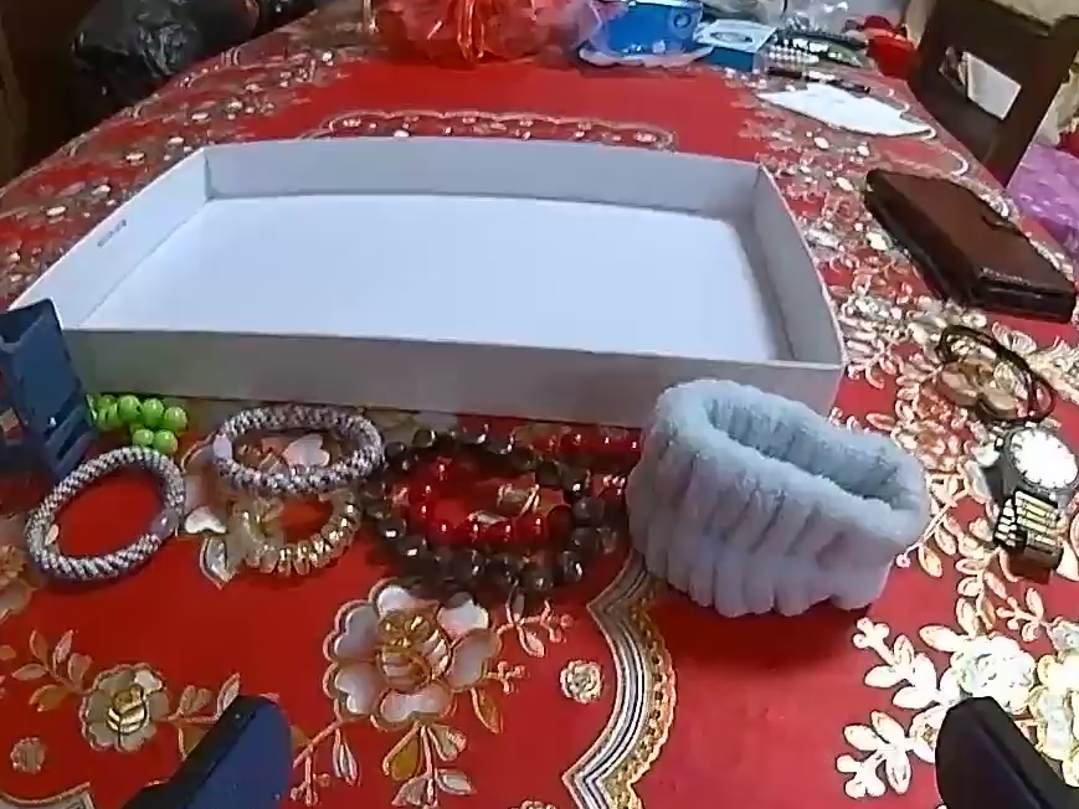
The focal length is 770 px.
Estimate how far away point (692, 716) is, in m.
0.186
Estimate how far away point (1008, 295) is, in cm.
36.7
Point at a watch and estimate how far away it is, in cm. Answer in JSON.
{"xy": [1029, 487], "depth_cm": 24.8}
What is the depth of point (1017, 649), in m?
0.206
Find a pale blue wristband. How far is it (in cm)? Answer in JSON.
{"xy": [777, 510], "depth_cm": 18.5}
